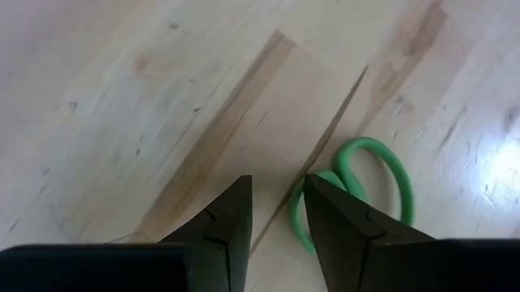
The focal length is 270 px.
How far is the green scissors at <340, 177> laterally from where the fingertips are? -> right 2.5 cm
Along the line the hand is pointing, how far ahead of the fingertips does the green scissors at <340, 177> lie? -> 0.9 cm
